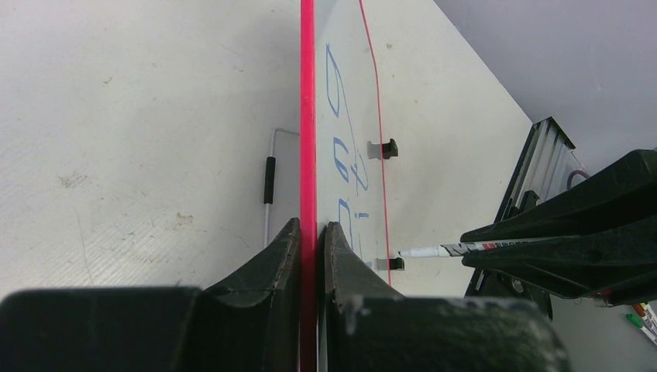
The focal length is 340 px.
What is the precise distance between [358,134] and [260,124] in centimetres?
16.9

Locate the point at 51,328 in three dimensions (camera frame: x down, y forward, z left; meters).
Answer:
(0.013, 0.032, 0.026)

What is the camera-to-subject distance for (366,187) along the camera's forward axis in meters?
0.281

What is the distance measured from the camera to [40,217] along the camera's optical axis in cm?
27.5

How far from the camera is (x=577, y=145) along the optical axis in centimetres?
71.8

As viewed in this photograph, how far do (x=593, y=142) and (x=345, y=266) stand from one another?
2.728ft

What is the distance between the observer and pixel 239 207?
1.166ft

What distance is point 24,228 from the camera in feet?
0.882

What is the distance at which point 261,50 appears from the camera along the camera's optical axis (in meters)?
0.414

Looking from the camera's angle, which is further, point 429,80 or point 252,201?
point 429,80

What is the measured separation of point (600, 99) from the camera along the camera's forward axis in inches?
24.91

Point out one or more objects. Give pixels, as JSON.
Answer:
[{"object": "wire stand", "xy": [268, 180]}]

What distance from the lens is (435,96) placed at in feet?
1.802

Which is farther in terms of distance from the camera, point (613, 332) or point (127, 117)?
point (613, 332)

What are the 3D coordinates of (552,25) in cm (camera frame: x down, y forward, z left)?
(-29.2, 58.6, -39.9)

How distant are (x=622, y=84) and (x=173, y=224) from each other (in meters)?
0.767

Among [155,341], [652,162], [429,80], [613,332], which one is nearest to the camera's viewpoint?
[155,341]

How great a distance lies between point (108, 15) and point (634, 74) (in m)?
0.795
